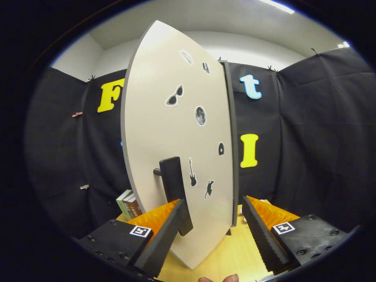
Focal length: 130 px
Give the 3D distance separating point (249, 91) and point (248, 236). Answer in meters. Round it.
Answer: 1.24
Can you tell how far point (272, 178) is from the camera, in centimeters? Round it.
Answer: 106
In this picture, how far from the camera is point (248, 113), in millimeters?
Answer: 1005
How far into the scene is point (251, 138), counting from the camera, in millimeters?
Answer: 1030
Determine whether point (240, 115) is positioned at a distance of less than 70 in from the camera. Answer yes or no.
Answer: Yes
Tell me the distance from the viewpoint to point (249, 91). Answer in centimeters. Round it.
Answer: 97
